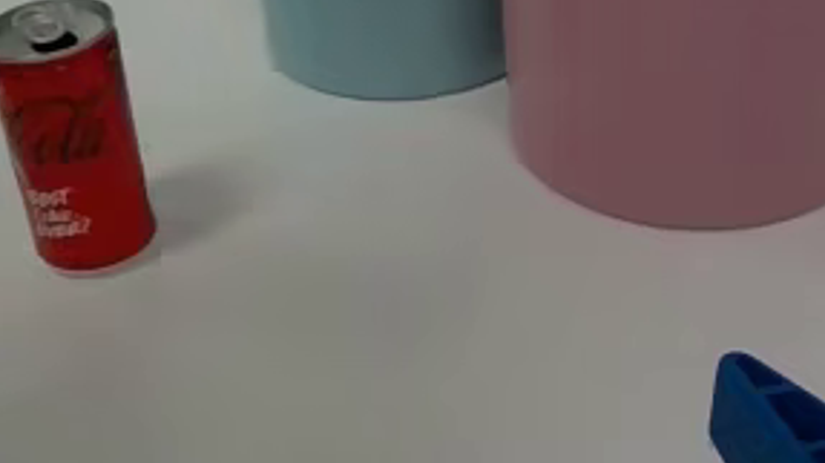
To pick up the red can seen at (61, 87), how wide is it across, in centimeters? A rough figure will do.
5 centimeters.
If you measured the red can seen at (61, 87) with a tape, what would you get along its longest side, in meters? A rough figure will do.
0.11 meters.
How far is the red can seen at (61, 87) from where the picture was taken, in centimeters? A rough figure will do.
42 centimeters.
